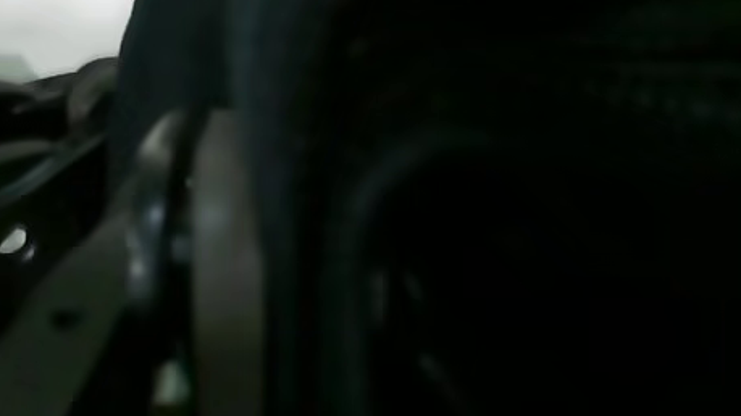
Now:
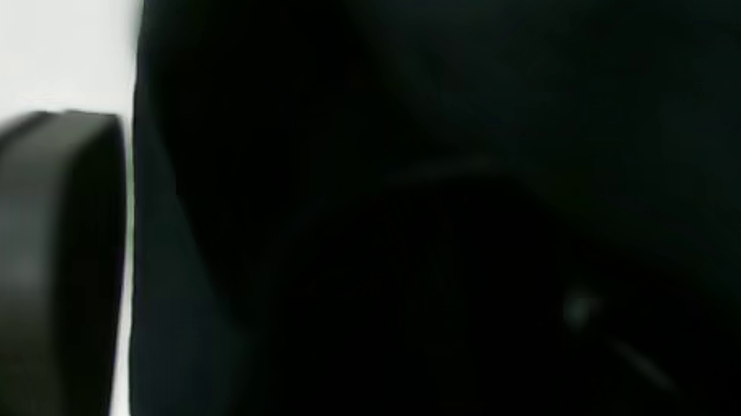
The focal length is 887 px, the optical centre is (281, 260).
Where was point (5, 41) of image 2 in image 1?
out of view
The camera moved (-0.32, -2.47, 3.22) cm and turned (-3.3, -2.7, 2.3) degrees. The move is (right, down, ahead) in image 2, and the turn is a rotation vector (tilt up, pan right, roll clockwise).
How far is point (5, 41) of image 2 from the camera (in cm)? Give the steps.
Same point in image 1: out of view, so can't triangulate
Depth by eye ≈ 23.5 cm
